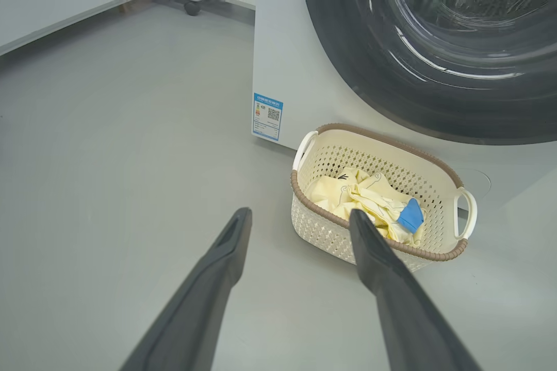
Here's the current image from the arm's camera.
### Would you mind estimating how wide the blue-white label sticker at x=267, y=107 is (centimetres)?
6.5 centimetres

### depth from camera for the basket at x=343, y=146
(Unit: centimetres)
52.6 centimetres

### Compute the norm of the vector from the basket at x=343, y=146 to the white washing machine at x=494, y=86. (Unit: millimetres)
263 millimetres

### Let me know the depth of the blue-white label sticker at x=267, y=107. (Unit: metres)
0.541 metres

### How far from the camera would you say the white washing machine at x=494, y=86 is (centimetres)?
34.9 centimetres

